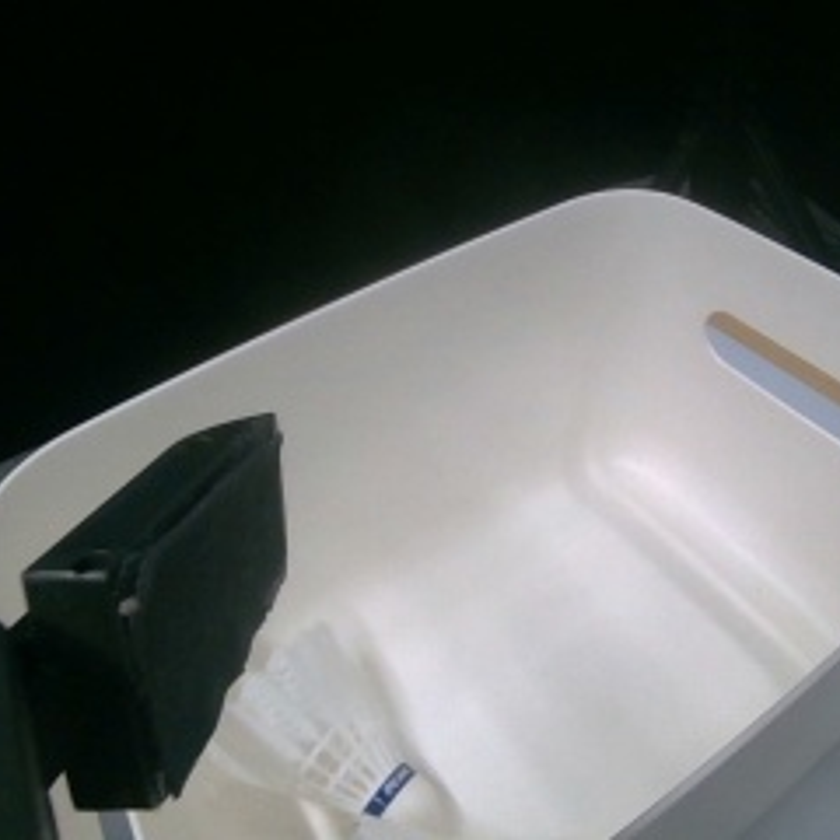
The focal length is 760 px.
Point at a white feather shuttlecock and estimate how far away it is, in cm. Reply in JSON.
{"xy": [334, 771], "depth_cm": 27.4}
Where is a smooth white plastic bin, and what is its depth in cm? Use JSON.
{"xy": [586, 509], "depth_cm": 37.1}
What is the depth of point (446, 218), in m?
1.39
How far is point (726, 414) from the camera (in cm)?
31.8
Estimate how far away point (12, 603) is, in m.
0.20
